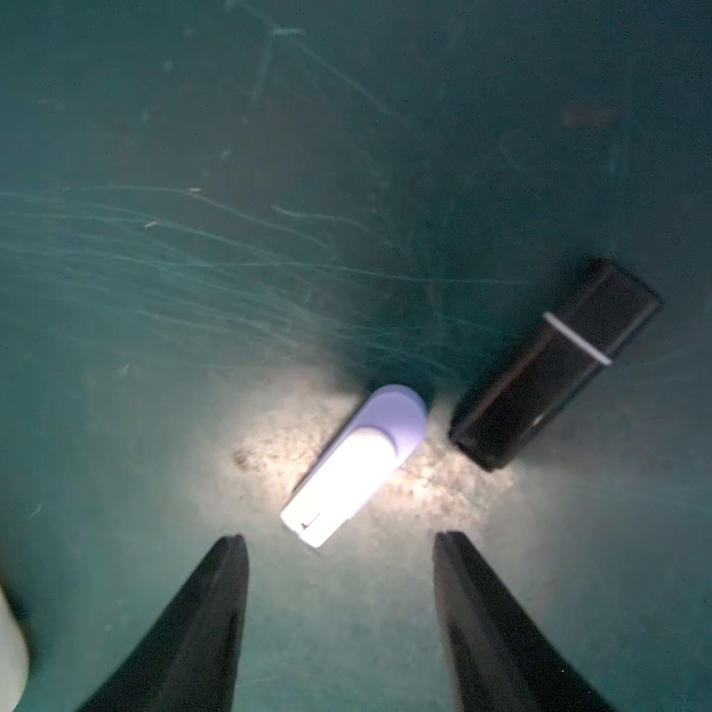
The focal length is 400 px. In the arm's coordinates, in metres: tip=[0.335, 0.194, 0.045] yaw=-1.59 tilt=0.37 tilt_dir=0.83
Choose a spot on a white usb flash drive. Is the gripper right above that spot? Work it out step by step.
White usb flash drive: at (353, 466)
Going straight down, the gripper lands at: (359, 494)
Gap right in the picture ~ -0.002 m
Gap up in the picture ~ 0.009 m
Picture right, in the arm's axes = (cos(yaw), sin(yaw)) = (cos(-1.59), sin(-1.59)) = (-0.019, -1.000)
Picture up, in the arm's axes = (-sin(yaw), cos(yaw)) = (1.000, -0.019)
Move = gap right * picture right + gap up * picture up = -0.002 * (-0.019, -1.000) + 0.009 * (1.000, -0.019) = (0.009, 0.002) m
Target = tip + move = (0.335, 0.194) + (0.009, 0.002) = (0.344, 0.196) m
Length of the move = sqrt(0.009**2 + 0.002**2) = 0.009 m
Lined up (within 0.02 m)? 0.009 < 0.02, so yes
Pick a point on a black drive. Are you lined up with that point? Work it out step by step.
Black drive: at (558, 364)
Going straight down, the gripper lands at: (359, 494)
Gap right in the picture ~ 0.049 m
Gap up in the picture ~ 0.044 m
Picture right, in the arm's axes = (cos(yaw), sin(yaw)) = (cos(-1.59), sin(-1.59)) = (-0.019, -1.000)
Picture up, in the arm's axes = (-sin(yaw), cos(yaw)) = (1.000, -0.019)
Move = gap right * picture right + gap up * picture up = 0.049 * (-0.019, -1.000) + 0.044 * (1.000, -0.019) = (0.043, -0.050) m
Target = tip + move = (0.335, 0.194) + (0.043, -0.050) = (0.378, 0.144) m
Length of the move = sqrt(0.043**2 + (-0.050)**2) = 0.066 m
Lined up (within 0.02 m)? 0.066 >= 0.02, so no
